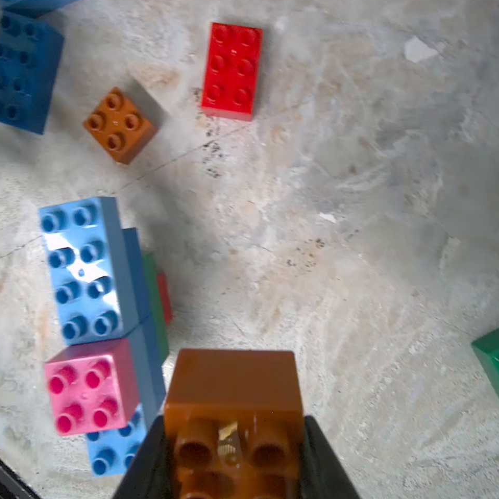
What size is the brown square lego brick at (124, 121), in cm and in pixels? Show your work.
Real size ≈ 3.1 cm
Endpoints: (101, 145), (138, 109)
Size in the image = √((138 - 101)² + (145 - 109)²) = 52 px
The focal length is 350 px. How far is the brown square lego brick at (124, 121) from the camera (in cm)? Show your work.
Depth = focal length × real size / size in the image = 350 × 3.1 / 52 = 20.9 cm
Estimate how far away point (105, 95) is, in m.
0.237
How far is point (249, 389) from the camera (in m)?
0.081
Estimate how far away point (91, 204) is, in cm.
16.4
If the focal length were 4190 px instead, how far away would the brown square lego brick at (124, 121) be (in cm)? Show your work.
Depth = focal length × real size / size in the image = 4190 × 3.1 / 52 = 249.8 cm
